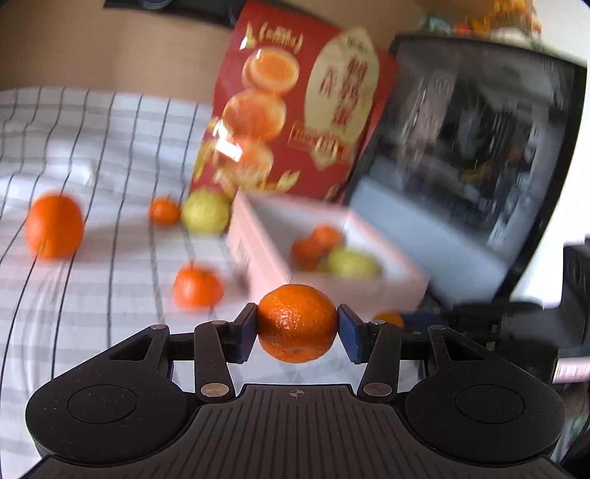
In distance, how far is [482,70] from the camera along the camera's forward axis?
30.8cm

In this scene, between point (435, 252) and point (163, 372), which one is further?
point (435, 252)

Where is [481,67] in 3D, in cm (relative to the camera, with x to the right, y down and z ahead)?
(30.3, -28.7, 30.3)

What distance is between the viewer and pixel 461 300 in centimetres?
31.3

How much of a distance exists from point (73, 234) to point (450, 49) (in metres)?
0.57

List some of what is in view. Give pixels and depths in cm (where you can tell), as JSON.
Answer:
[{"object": "mandarin", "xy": [296, 323], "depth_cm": 12.4}, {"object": "checked cloth", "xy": [92, 147], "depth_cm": 29.8}, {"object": "dark glass-fronted cabinet", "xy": [472, 154]}, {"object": "pink box", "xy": [259, 251], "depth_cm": 26.9}]

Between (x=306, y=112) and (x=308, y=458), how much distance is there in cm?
39.7

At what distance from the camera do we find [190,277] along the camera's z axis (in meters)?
0.22

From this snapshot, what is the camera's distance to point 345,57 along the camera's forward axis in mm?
348

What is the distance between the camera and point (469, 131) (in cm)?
35.2

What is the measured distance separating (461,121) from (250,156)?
1.072 feet

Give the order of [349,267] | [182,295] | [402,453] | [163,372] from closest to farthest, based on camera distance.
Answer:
[402,453]
[163,372]
[182,295]
[349,267]

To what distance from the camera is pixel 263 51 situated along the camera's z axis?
1.044ft

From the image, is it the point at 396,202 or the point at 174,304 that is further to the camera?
the point at 396,202

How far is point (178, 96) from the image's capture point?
367 millimetres

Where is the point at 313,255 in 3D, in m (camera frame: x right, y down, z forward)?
(0.023, 0.016, 0.356)

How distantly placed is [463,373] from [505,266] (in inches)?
11.47

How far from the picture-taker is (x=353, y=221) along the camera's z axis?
0.45m
